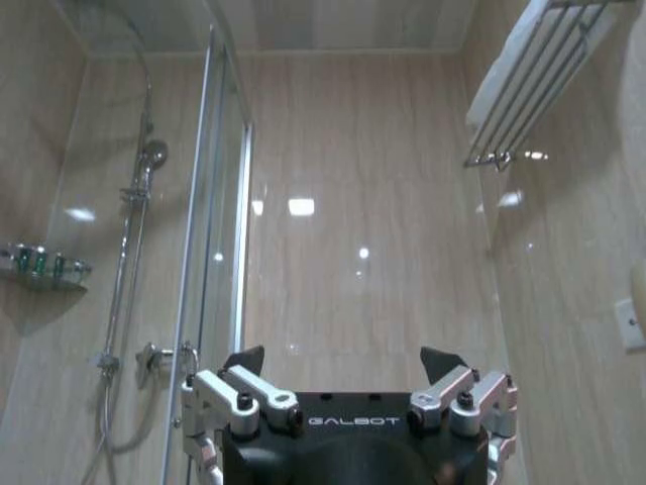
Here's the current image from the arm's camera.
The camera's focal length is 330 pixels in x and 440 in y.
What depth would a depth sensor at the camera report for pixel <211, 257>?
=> It's roughly 1.04 m from the lens.
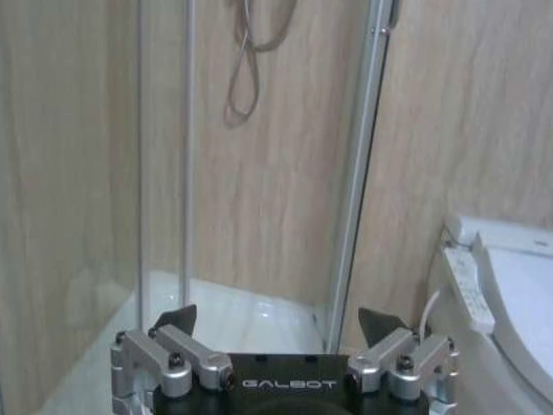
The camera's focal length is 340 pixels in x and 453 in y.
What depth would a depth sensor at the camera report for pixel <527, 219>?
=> It's roughly 1.40 m from the lens.
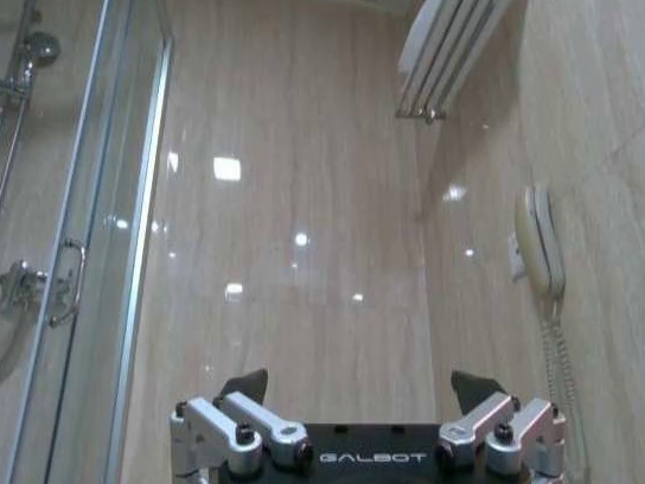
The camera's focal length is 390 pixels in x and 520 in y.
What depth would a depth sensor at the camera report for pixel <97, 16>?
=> It's roughly 1.64 m from the lens.
